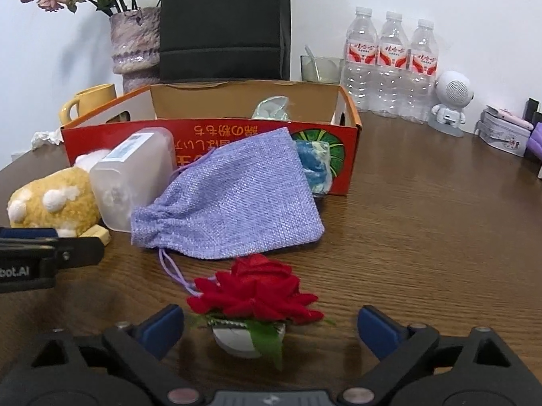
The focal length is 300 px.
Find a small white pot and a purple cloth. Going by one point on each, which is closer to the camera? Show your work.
Small white pot: at (234, 342), depth ~ 12.2 cm
Purple cloth: at (241, 201), depth ~ 22.4 cm
Depths: 12.2 < 22.4
Closer to the camera: small white pot
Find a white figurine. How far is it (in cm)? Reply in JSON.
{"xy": [455, 92], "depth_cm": 45.5}
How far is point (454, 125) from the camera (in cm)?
50.8
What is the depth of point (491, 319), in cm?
16.6
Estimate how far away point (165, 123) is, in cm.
25.5
